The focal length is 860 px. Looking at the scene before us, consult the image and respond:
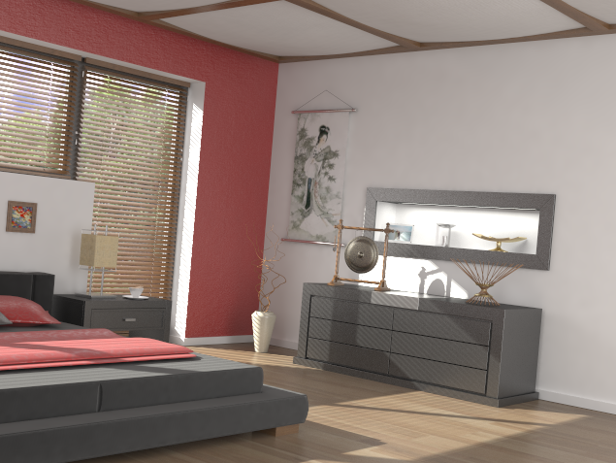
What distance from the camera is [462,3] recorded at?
485cm

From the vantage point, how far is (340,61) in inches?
277

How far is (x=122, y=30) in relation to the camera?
631cm

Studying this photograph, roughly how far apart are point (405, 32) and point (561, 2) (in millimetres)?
1234

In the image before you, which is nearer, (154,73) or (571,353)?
(571,353)

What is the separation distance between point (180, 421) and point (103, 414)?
1.09 ft

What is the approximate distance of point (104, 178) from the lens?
647 centimetres

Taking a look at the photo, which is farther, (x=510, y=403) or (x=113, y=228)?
(x=113, y=228)

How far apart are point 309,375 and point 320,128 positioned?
2187mm

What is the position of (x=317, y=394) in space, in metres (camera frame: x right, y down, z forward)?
(0.06, 0.99, 5.22)

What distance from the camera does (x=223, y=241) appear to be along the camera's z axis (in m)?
7.14

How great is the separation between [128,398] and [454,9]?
287 centimetres

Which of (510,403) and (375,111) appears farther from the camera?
(375,111)

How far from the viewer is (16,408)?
3.21 metres

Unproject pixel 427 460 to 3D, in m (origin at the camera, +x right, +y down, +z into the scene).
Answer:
(0.53, 1.03, 3.81)

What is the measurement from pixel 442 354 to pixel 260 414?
1.95 meters

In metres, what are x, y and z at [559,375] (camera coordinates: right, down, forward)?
(1.66, 0.95, 5.58)

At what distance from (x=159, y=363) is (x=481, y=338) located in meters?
2.23

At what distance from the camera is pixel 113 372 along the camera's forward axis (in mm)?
3704

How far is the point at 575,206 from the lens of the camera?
558 centimetres

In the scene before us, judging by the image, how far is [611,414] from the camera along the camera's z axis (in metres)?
5.28

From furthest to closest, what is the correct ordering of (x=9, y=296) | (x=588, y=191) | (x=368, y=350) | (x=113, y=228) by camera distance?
(x=113, y=228) > (x=368, y=350) > (x=588, y=191) > (x=9, y=296)

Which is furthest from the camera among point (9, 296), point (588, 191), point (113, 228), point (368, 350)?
point (113, 228)
